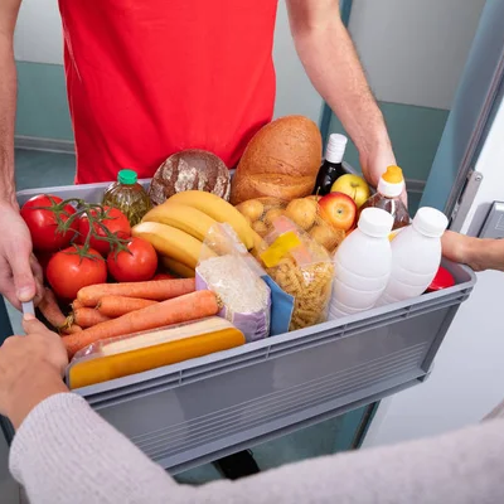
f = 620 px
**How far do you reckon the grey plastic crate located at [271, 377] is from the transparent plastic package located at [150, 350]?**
The 3D distance between the grey plastic crate located at [271, 377] and the transparent plastic package located at [150, 350] comes to 18.3cm.

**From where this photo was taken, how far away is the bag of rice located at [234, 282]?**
The bag of rice located at [234, 282] lies at roughly 84.4cm from the camera.

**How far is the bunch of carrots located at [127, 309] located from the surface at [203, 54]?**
The segment joining the bunch of carrots located at [127, 309] and the surface at [203, 54] has a length of 53.9cm.

